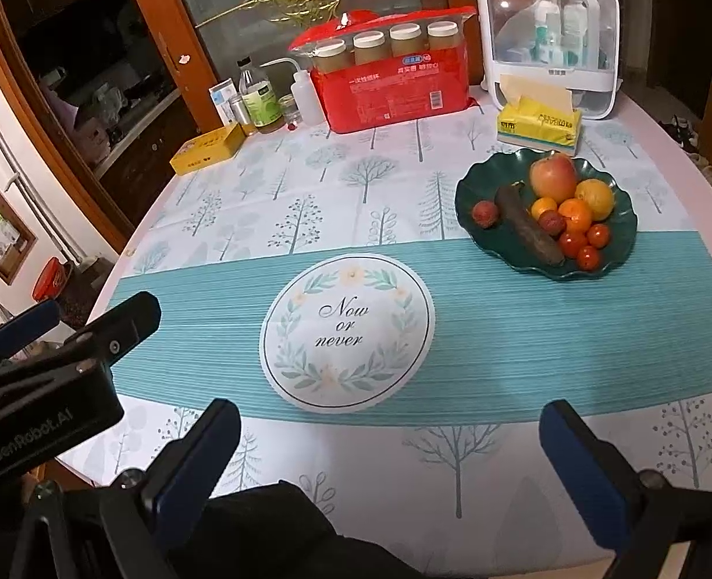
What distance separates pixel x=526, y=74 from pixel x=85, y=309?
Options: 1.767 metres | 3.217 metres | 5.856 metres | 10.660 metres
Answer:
1.767 metres
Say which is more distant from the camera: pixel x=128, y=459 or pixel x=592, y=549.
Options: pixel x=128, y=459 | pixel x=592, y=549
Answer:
pixel x=128, y=459
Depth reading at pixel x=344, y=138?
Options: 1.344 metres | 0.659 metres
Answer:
0.659 metres
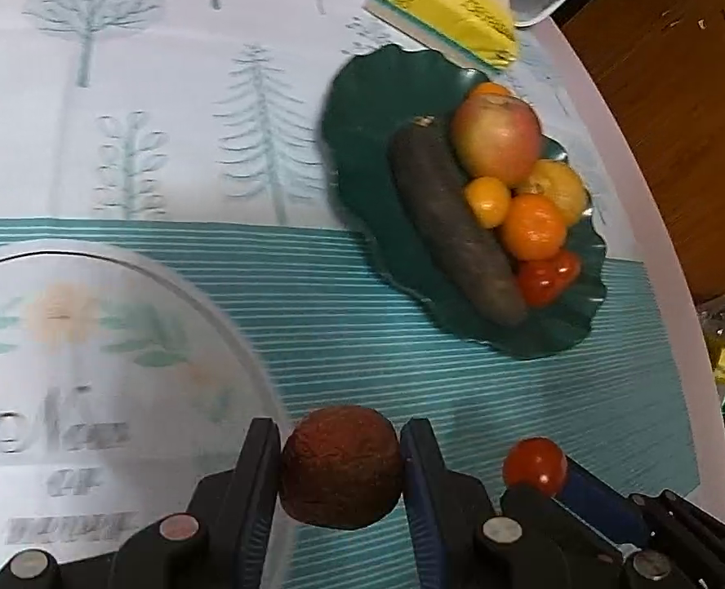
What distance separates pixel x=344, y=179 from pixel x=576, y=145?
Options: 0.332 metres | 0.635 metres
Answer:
0.332 metres
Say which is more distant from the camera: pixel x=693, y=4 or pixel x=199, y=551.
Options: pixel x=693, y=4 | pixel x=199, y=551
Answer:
pixel x=693, y=4
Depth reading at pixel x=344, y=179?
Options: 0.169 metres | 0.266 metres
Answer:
0.266 metres
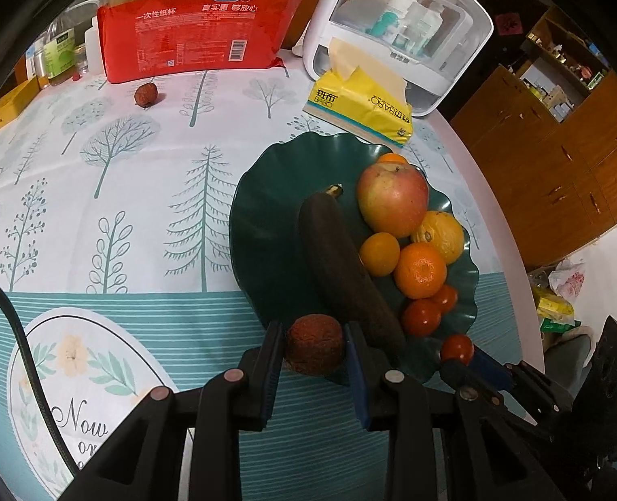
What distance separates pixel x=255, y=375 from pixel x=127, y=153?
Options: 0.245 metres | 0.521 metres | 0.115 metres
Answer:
0.245 metres
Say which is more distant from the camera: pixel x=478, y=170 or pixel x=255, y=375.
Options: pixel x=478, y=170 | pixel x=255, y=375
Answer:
pixel x=478, y=170
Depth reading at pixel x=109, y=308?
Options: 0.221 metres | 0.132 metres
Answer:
0.132 metres
